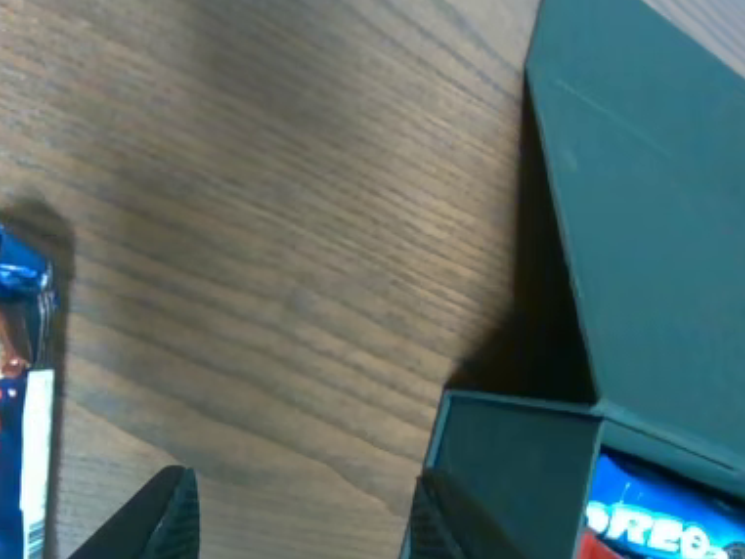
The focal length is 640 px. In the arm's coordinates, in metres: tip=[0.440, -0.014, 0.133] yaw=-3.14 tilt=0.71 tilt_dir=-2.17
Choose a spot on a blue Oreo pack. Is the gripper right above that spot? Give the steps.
Blue Oreo pack: at (722, 550)
Spot straight below the gripper: (121, 409)
Gap right in the picture ≈ 0.252 m
Gap up in the picture ≈ -0.065 m
Picture right, in the arm's axes = (cos(yaw), sin(yaw)) = (cos(-3.14), sin(-3.14)) = (-1.000, -0.002)
Picture up, in the arm's axes = (-sin(yaw), cos(yaw)) = (0.002, -1.000)
Move = gap right * picture right + gap up * picture up = 0.252 * (-1.000, -0.002) + (-0.065) * (0.002, -1.000) = (-0.252, 0.064) m
Target = tip + move = (0.440, -0.014) + (-0.252, 0.064) = (0.188, 0.050) m
Distance to move = sqrt((-0.252)^2 + 0.064^2) = 0.260 m
Lined up (within 0.02 m)? 0.260 >= 0.02, so no
